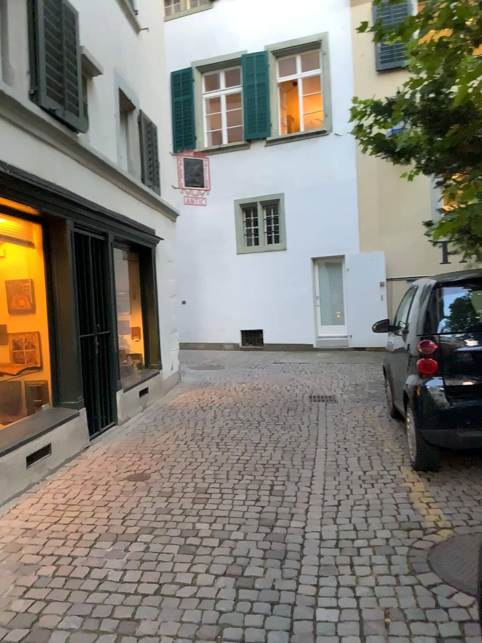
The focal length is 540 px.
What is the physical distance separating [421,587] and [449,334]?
1.93 metres

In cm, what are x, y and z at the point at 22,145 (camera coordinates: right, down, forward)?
(-171, -133, 422)

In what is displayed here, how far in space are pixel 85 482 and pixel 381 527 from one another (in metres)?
2.19

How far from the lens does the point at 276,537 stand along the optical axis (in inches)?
123

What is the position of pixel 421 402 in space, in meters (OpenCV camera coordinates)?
(1.33, 0.64, 3.94)

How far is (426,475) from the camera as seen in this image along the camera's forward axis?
4.04 metres

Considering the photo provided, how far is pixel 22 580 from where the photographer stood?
8.76ft

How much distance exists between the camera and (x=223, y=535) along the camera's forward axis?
3.16m

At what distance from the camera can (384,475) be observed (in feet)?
13.4

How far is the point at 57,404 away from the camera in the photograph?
4930 millimetres

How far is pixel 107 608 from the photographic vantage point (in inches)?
96.0

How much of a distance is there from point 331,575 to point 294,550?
0.32m

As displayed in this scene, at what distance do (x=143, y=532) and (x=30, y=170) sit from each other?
9.11ft

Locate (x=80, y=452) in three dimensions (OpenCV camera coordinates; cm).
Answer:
(-144, 124, 485)

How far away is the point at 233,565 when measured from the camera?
281 cm

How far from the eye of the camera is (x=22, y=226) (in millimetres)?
4500
